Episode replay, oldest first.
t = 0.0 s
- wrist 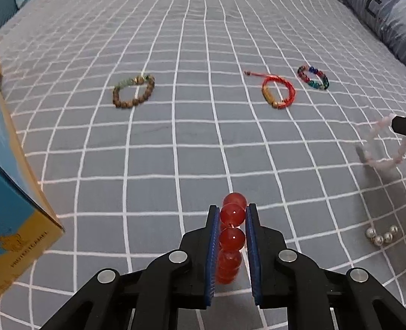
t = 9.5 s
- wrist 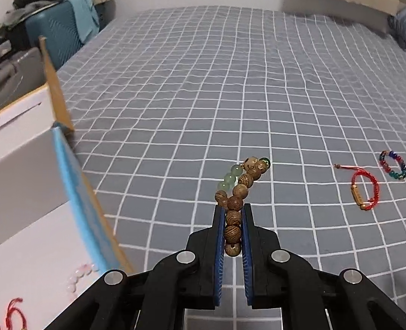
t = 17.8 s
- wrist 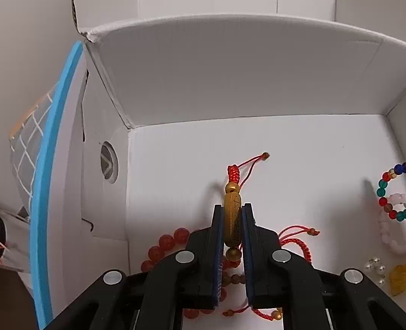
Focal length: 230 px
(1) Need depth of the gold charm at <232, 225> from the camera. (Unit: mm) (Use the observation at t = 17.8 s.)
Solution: 108 mm
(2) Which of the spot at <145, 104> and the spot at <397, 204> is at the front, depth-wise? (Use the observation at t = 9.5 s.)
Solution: the spot at <397, 204>
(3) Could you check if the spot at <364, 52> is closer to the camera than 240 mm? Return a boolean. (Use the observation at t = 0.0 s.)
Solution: false
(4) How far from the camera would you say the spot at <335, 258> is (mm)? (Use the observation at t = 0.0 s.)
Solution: 181 mm
